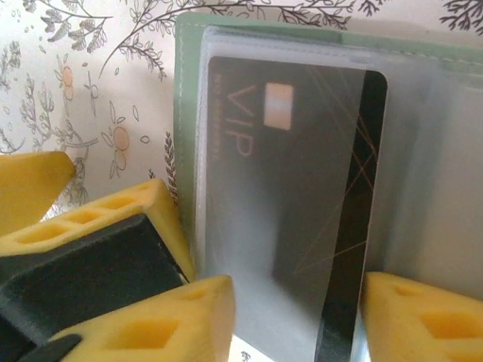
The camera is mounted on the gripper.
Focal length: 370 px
**Question:** Give the two-axis move, ignoring depth, that centers the gripper on the grey-green card holder @ x=187, y=103.
**Answer:** left: 3.9cm / up: 3.2cm

**Question:** Along the approach vector, what's the offset from the TCP to the grey-green card holder @ x=187, y=103?
**Answer:** approx. 5.6cm

